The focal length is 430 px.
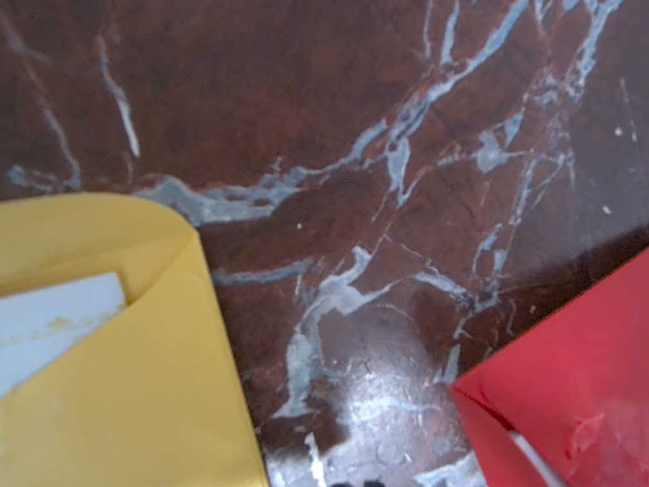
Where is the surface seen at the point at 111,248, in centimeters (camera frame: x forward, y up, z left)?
(8.9, -0.1, 4.1)

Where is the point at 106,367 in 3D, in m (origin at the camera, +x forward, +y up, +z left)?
(0.092, -0.024, 0.044)

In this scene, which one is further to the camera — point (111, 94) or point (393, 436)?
point (393, 436)

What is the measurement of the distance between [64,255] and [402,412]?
0.271 feet

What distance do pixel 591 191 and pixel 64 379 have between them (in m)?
0.128

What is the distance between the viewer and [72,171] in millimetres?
89

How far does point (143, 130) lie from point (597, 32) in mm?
105

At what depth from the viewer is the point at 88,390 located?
0.302ft

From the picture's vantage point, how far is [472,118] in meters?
0.100

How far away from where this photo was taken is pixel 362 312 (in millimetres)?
103

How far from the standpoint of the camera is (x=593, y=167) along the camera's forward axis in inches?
4.20

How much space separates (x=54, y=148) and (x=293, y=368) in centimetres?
6.4

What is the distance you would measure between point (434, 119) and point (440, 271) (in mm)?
34

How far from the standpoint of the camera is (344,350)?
104mm

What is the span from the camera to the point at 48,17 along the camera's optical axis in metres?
0.084

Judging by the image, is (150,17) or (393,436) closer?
(150,17)

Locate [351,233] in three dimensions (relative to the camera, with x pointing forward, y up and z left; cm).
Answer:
(9.9, 0.2, -0.7)

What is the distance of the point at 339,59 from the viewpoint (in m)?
0.093

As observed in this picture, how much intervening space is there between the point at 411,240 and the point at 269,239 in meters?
0.033

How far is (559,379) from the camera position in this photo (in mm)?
103
